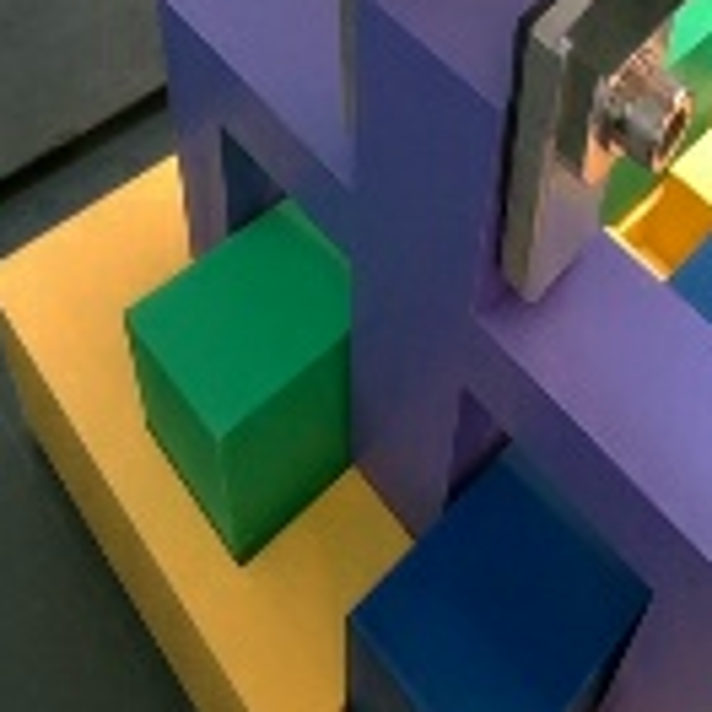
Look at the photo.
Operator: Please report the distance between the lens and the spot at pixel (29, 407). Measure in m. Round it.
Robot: I'd say 0.25 meters.
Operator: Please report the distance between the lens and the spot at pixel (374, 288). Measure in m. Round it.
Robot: I'd say 0.16 meters.
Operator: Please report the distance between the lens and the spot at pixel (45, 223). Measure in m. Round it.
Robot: I'd say 0.32 meters.
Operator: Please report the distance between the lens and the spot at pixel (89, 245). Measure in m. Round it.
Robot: I'd say 0.24 meters.
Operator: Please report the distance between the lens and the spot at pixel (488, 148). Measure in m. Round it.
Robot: I'd say 0.12 meters.
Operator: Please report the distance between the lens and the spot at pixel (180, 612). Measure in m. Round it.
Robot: I'd say 0.19 meters.
